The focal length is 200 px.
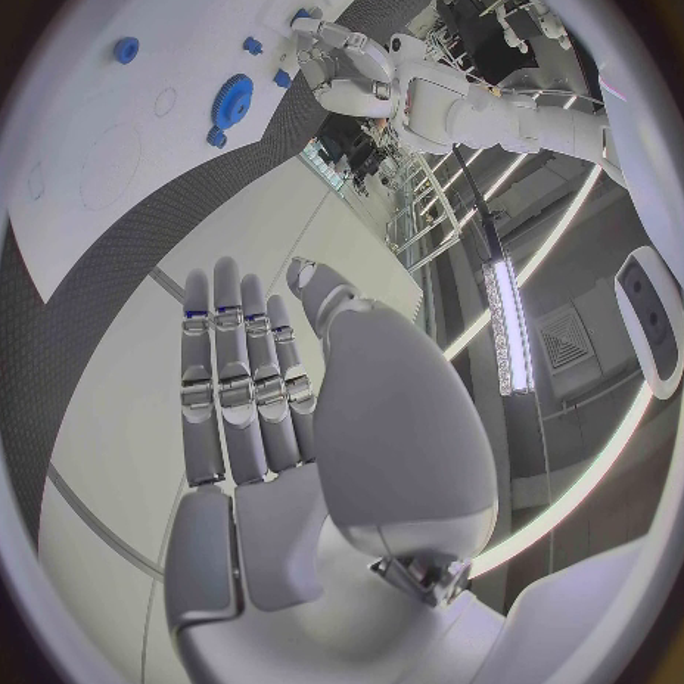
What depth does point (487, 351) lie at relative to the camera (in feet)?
7.47

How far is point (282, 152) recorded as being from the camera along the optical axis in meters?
0.49

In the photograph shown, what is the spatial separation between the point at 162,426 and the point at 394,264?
1.96m

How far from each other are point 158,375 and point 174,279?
19.11 inches

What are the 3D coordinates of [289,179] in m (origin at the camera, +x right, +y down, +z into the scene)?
(-0.383, -0.970, 1.269)

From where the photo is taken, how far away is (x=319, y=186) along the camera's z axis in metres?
1.36

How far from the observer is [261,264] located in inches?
51.02

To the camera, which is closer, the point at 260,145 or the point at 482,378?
the point at 260,145

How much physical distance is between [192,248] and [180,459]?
3.581 ft

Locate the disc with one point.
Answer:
[233, 100]

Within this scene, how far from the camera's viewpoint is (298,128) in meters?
0.44

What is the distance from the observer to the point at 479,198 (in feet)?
1.95

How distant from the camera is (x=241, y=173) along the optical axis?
1.173 feet

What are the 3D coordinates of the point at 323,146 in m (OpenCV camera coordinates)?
(-0.174, -1.557, 1.627)

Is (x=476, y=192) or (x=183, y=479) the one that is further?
(x=183, y=479)

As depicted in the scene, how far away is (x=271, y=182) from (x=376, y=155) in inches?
49.34

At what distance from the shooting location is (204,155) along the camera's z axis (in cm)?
19.5

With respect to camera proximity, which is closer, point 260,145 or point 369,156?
point 260,145
